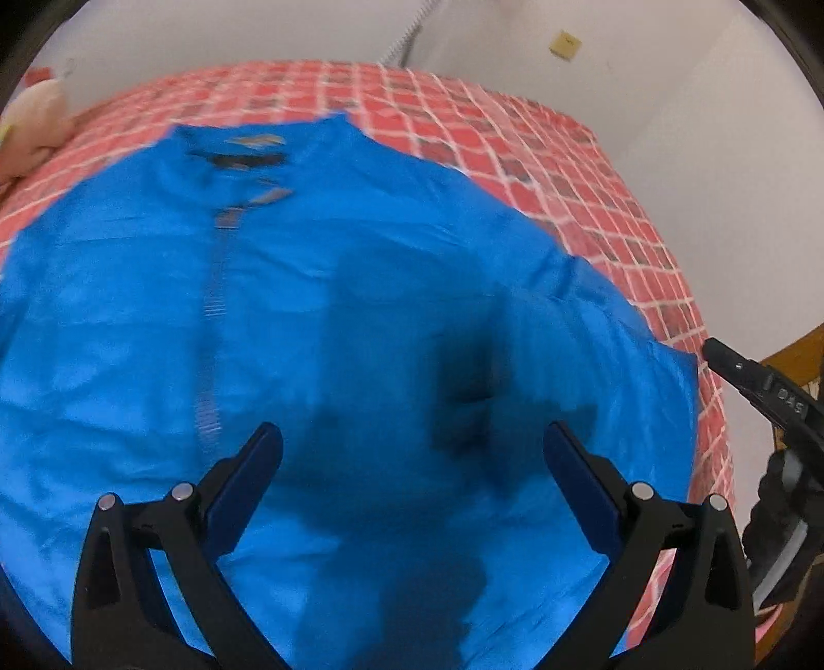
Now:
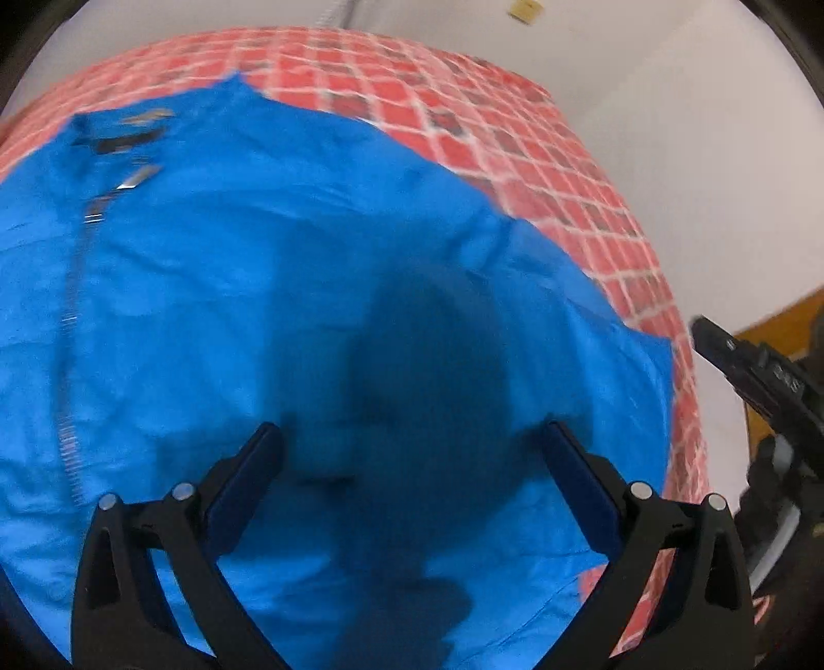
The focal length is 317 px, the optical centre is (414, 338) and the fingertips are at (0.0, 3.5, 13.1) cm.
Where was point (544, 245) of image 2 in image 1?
[597, 278]
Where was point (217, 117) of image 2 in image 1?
[334, 153]
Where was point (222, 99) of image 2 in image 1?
[335, 137]
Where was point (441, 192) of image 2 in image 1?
[523, 233]
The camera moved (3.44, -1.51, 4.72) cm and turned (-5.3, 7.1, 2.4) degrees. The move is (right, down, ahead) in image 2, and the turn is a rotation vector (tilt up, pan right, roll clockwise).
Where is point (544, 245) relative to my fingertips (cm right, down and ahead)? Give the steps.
Same point in image 1: (597, 278)
Lens distortion: too large to triangulate
Estimated depth ≈ 19.7 cm
Right of the camera ≈ 8.8 cm
Down from the camera ≈ -6.3 cm
Offset = (right, down, depth) - fingertips = (8.8, -6.3, 19.7) - (0.0, 3.5, 13.1) = (8.8, -9.8, 6.6) cm
Between the fingers? no
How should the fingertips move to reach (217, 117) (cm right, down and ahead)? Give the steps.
Same point in image 1: (334, 153)
Lens distortion: too large to triangulate
Estimated depth ≈ 13.7 cm
Right of the camera ≈ -12.8 cm
Down from the camera ≈ -14.3 cm
Offset = (right, down, depth) - fingertips = (-12.8, -14.3, 13.7) - (0.0, 3.5, 13.1) = (-12.8, -17.8, 0.6) cm
Between the fingers? no
